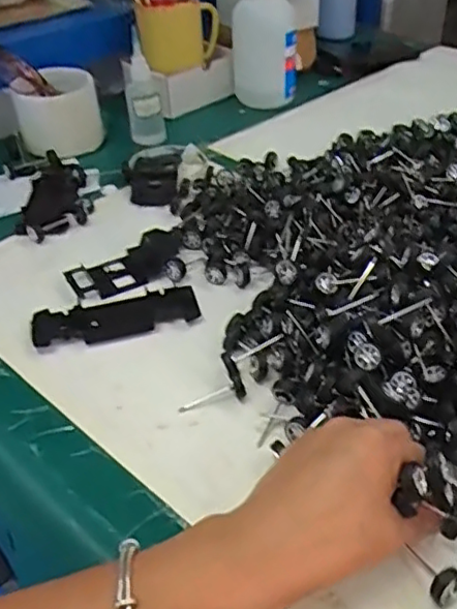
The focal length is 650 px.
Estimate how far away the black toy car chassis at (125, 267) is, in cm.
56.1
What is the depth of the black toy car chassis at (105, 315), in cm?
51.2
